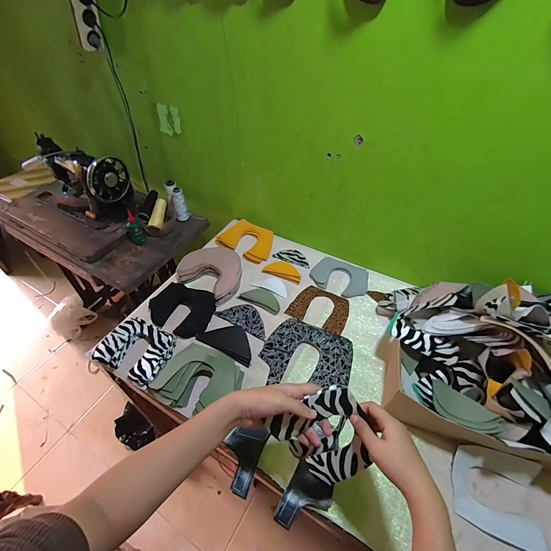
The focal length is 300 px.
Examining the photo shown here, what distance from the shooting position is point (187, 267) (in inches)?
32.52

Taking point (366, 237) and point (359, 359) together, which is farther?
point (366, 237)

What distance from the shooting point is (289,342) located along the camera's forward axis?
696mm

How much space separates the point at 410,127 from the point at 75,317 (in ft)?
5.321

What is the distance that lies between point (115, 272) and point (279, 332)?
52.9 cm

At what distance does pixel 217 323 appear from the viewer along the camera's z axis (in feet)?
2.423

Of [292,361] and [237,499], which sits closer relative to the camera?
[292,361]

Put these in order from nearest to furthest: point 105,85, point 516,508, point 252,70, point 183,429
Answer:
point 183,429 → point 516,508 → point 252,70 → point 105,85

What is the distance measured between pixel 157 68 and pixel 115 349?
0.750 m

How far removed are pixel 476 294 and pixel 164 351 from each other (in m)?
0.635

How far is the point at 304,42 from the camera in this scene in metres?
0.616

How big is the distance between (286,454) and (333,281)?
1.497ft

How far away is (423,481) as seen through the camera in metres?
0.338

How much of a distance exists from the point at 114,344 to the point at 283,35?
74.4 centimetres

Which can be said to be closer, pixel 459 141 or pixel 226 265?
pixel 459 141

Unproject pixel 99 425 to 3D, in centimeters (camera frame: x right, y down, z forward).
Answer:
(-80.1, 68.5, 126.1)

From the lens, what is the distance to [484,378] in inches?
21.95

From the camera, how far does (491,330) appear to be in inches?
21.11

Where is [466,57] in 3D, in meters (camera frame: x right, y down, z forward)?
(0.306, -0.350, 0.528)

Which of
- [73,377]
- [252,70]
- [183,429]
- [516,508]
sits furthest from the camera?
[73,377]

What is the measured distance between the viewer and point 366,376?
0.658 meters

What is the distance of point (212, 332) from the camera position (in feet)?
2.361

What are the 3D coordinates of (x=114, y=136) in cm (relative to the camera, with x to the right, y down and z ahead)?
(-57.0, -48.3, 103.5)
